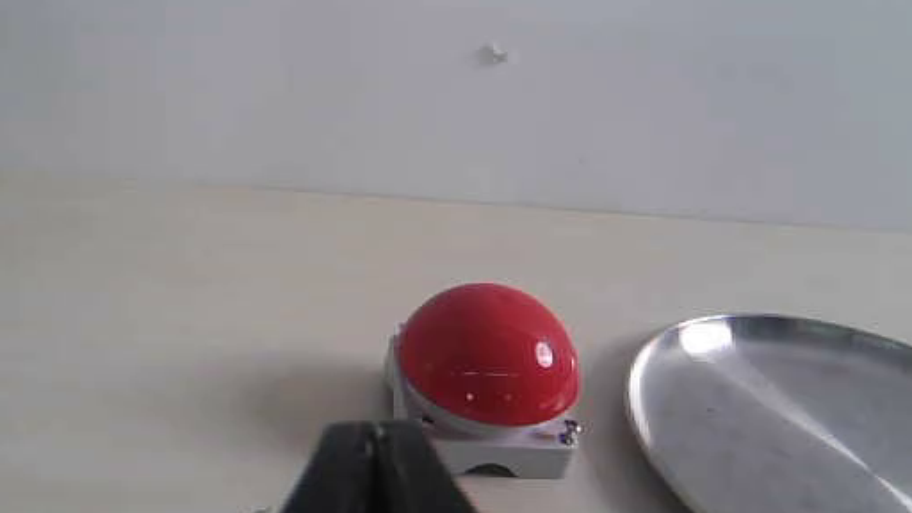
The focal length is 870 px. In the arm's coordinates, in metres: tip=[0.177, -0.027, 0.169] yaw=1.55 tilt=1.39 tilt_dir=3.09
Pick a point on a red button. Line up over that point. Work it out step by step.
Red button: pixel (488, 355)
Where the gripper would land: below the image
Offset right in the image ≈ 0.076 m
Offset up in the image ≈ 0.226 m
Image right, in the arm's axes = (cos(yaw), sin(yaw)) = (cos(1.55), sin(1.55)) = (0.021, 1.000)
Image up, in the arm's axes = (-sin(yaw), cos(yaw)) = (-1.000, 0.021)
Move = offset right · image right + offset up · image up = 0.076 · (0.021, 1.000) + 0.226 · (-1.000, 0.021) = (-0.224, 0.081) m
Goal = tip + move = (0.177, -0.027) + (-0.224, 0.081) = (-0.047, 0.054) m
Distance to move = √((-0.224)² + 0.081²) = 0.238 m
Lined up to begin with (within 0.02 m)? 0.238 ≥ 0.02, so no
